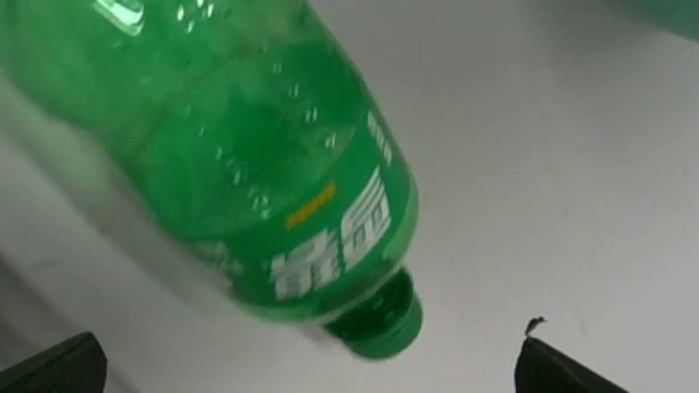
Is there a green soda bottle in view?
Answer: Yes
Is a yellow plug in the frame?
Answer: No
